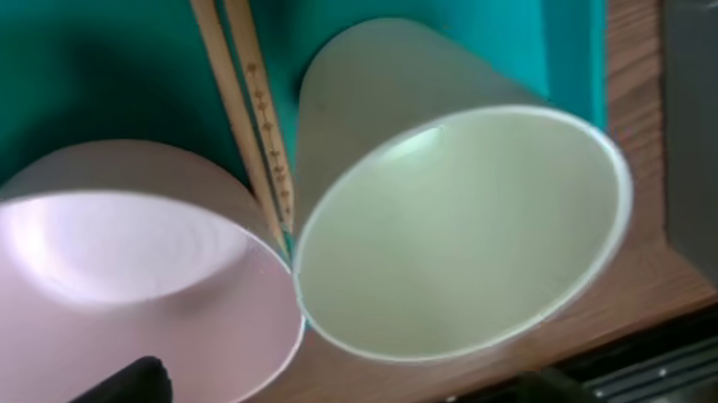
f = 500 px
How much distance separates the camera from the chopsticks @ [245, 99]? 16.8 centimeters
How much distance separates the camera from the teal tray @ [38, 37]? 14.5 centimeters
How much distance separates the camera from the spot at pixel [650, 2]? 18.0 centimeters
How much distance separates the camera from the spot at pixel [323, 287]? 11.9 centimeters
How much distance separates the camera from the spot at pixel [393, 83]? 11.5 centimeters
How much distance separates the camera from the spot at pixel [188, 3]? 14.7 centimeters
